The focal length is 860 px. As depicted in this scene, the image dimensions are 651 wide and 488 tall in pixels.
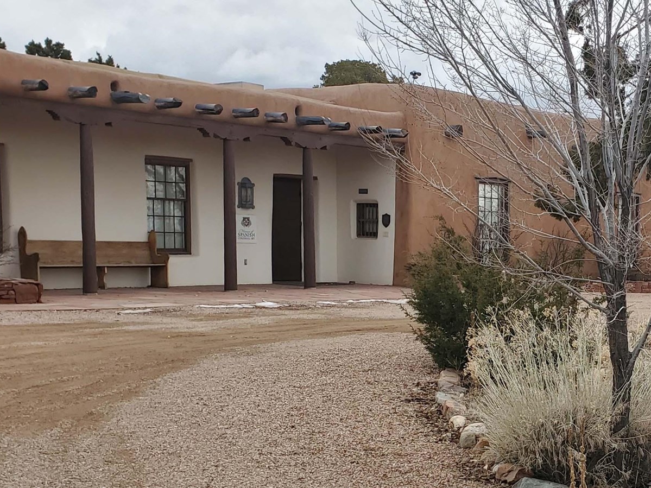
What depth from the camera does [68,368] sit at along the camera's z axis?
7.60 m

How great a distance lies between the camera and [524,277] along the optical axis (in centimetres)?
526

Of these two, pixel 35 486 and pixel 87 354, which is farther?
pixel 87 354

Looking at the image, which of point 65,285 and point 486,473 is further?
point 65,285

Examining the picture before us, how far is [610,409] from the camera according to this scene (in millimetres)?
4793

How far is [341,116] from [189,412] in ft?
41.4

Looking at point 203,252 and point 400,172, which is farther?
point 203,252

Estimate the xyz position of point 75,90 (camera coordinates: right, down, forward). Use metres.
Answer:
(-4.02, -2.47, 13.77)

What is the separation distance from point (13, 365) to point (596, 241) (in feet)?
17.6

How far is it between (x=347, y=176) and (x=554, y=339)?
46.2 feet

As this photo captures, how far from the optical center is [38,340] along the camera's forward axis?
9110 mm

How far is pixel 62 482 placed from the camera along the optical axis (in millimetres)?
4684

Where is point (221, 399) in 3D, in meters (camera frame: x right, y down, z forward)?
(-0.79, 1.18, 6.47)

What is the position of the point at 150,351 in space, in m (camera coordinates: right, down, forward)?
(-1.75, 1.08, 8.59)

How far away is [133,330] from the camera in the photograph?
33.2 feet

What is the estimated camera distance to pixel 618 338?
470cm

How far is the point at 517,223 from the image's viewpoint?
5074 mm

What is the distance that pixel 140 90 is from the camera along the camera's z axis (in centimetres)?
1496

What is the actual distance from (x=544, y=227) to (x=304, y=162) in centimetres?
688

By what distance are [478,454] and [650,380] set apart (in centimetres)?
113

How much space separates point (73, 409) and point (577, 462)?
139 inches

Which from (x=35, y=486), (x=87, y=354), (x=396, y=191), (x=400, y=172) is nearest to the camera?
(x=35, y=486)

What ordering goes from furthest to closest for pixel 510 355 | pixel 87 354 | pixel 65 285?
pixel 65 285, pixel 87 354, pixel 510 355
